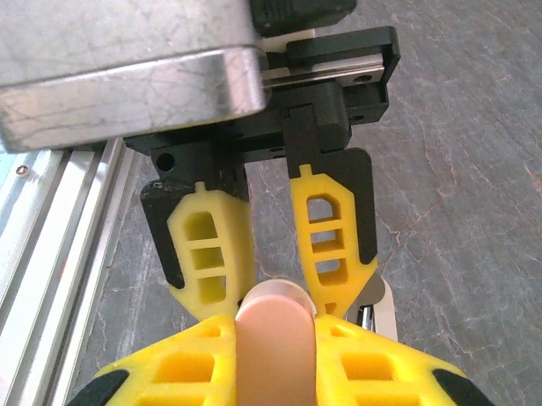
Operator: depth from camera for the surface at (57, 344)
Give it in inches.
Robot: Around 9.9 inches
Operator: Where along the depth axis is the surface at (472, 19), counting from the camera, in inches?
Robot: Around 18.5 inches
Operator: Relative to the camera, is the surface at (309, 328) nearer than the surface at (10, 369)?
Robot: Yep
